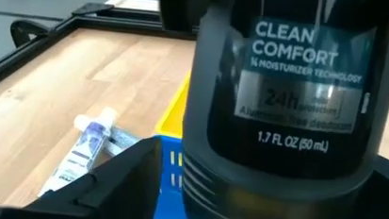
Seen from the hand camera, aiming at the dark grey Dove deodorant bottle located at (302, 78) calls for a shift up.
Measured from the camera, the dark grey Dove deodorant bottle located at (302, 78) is 6.2cm away.
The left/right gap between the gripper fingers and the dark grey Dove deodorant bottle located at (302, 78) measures 0.9cm to the right.
